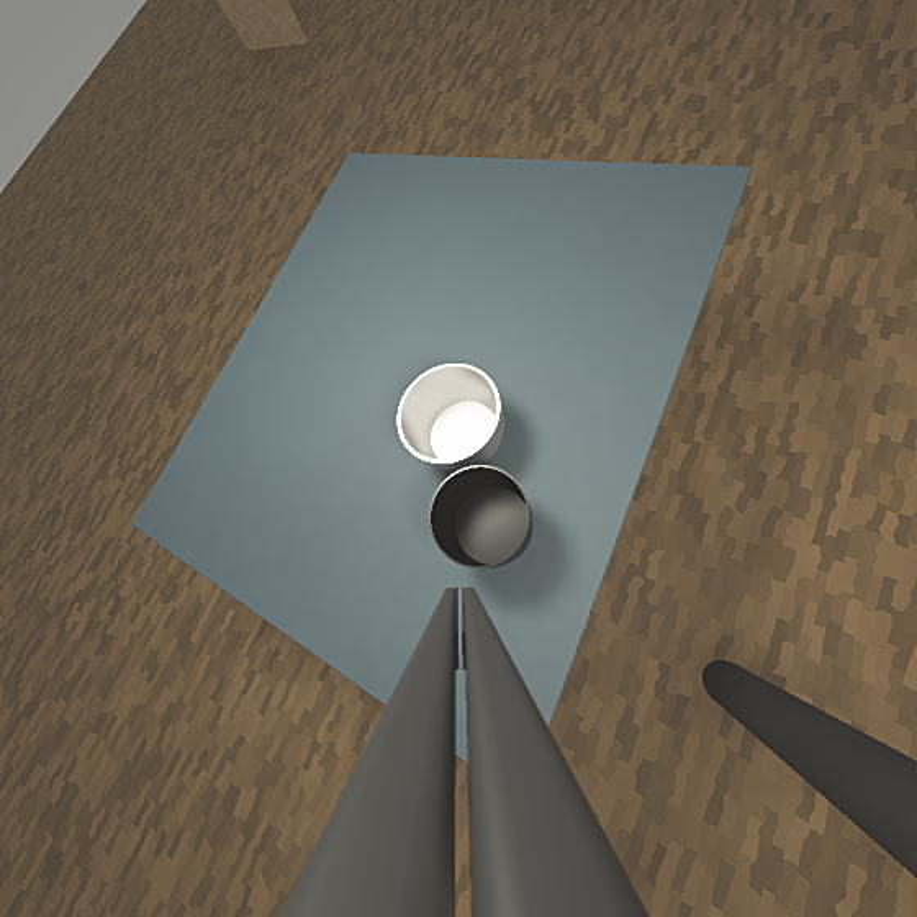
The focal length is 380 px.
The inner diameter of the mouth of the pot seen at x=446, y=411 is 115 millimetres.
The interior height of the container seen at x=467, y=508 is 74 millimetres.
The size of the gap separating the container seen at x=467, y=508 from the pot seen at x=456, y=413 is 12 millimetres.
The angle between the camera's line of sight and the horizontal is 66°.
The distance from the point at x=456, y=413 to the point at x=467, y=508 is 131 millimetres.
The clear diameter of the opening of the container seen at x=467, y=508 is 100 millimetres.
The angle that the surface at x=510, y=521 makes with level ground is 0°.
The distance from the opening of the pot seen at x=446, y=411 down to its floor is 72 millimetres.
